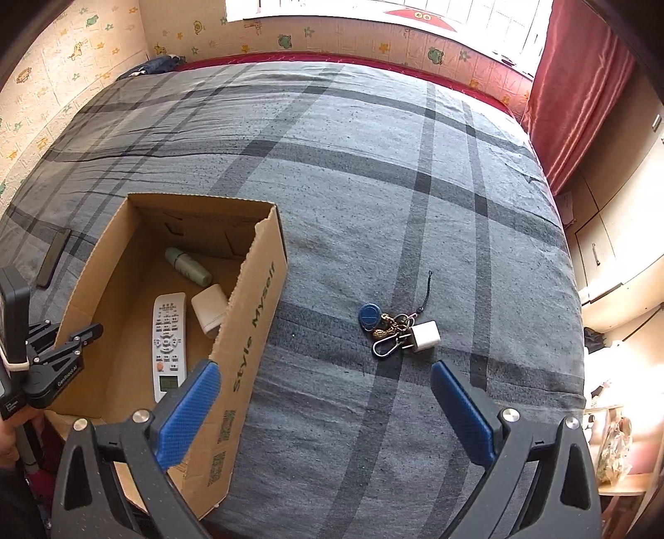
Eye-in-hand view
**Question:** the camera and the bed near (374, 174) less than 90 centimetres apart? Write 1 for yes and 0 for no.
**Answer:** 1

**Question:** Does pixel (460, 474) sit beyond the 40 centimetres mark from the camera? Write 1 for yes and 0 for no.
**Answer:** 0

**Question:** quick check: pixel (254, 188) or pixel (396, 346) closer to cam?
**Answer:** pixel (396, 346)

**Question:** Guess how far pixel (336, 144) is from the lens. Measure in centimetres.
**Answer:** approximately 43.4 centimetres

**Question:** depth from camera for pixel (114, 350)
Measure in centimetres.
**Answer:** approximately 25.6 centimetres

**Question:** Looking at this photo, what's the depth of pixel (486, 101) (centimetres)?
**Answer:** approximately 70.7 centimetres

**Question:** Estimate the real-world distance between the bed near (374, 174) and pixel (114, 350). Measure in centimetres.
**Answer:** approximately 49.0 centimetres

